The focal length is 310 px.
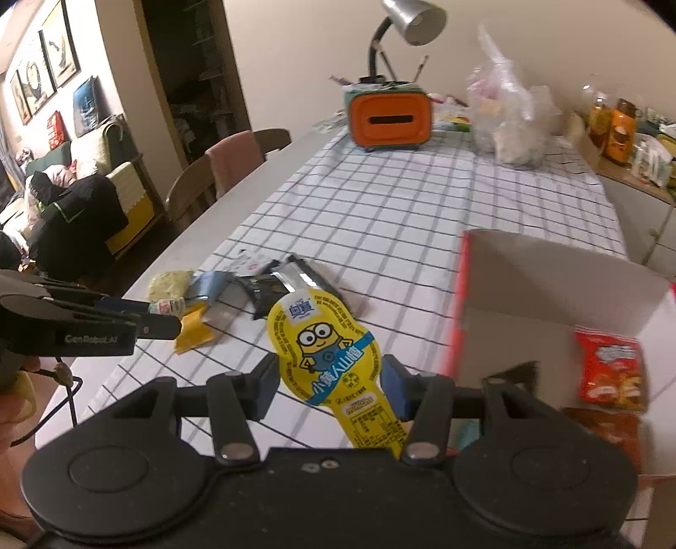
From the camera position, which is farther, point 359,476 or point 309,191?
point 309,191

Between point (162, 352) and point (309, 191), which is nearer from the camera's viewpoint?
point (162, 352)

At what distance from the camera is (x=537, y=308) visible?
0.30 m

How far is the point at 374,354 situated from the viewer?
14.5cm

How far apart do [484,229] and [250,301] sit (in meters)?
0.29

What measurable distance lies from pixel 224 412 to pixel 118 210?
1.96 metres

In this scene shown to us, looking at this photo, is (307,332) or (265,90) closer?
(307,332)

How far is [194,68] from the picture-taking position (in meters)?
2.43

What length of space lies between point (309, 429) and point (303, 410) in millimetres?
21

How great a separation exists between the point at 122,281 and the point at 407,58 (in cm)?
187.4

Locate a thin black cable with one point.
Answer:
(71,405)

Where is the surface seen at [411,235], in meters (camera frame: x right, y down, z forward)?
(0.118, -0.078, 0.453)

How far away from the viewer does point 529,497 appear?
0.04 meters

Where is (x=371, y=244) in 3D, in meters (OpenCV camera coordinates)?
(0.056, -0.062, 0.449)

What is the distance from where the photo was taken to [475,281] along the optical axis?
31.6 centimetres

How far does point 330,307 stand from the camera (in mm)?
158

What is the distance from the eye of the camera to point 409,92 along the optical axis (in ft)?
1.84

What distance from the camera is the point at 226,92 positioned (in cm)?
254.7
